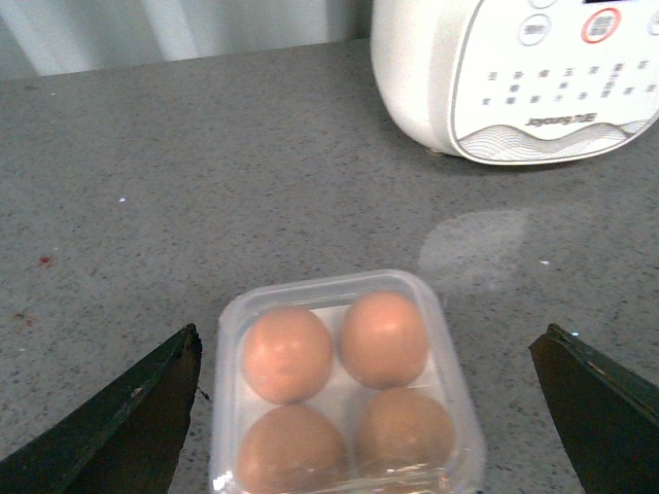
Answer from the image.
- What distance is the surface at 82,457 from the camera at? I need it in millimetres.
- ~60 millimetres
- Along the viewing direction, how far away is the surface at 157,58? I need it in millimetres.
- ~469 millimetres
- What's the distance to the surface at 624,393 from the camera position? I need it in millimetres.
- ~74 millimetres
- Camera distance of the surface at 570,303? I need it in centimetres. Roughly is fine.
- ~24 centimetres
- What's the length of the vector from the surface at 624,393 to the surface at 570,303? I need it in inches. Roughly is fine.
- ~7 inches
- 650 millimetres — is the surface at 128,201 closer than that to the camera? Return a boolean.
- true
